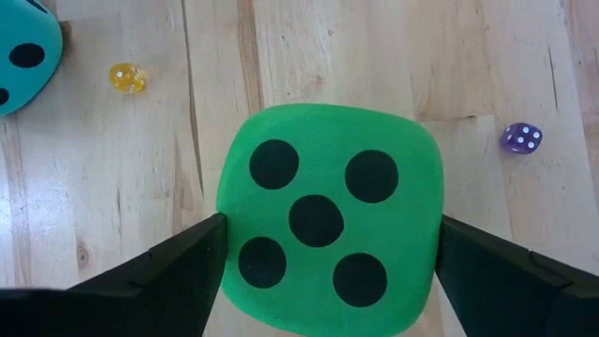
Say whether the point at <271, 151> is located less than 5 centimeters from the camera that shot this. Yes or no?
no
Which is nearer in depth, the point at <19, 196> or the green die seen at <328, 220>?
the green die seen at <328, 220>
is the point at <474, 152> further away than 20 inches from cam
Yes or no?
no
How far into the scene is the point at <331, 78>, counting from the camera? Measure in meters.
approx. 0.181 meters
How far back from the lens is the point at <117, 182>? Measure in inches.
approx. 7.5 inches
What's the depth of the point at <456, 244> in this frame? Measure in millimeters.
approx. 88 millimeters
